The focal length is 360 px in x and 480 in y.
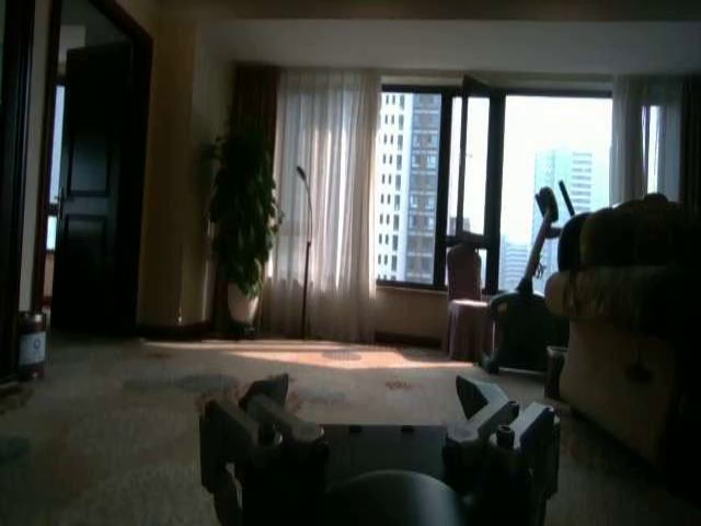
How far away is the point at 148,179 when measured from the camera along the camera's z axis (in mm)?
3260

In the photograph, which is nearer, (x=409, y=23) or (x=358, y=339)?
(x=409, y=23)

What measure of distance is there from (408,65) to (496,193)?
4.812 ft

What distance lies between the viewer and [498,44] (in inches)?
128.36

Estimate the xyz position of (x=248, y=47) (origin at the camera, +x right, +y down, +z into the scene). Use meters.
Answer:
(-1.098, -1.727, 3.700)

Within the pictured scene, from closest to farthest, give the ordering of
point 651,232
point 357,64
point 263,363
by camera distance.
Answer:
point 651,232 → point 263,363 → point 357,64

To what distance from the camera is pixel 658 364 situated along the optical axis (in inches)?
56.33

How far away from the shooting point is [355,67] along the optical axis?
3980 mm

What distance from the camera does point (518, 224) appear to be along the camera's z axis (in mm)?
4012

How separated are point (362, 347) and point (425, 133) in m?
2.042

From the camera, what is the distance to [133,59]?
10.333 ft

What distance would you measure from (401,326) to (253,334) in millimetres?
1623

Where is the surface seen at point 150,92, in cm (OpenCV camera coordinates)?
(-185.5, -120.5, 324.0)

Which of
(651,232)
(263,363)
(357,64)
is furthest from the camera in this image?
(357,64)

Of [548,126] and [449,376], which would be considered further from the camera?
[548,126]

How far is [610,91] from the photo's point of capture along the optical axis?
383.8cm

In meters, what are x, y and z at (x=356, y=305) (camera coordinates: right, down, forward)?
(0.037, 0.311, 3.950)

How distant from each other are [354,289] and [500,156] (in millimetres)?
2024

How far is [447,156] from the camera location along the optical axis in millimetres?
4156

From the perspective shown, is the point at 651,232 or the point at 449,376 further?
the point at 449,376

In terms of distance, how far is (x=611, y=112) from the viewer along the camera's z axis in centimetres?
377.1

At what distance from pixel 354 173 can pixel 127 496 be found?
334.0 centimetres

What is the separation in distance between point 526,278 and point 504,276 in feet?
3.323
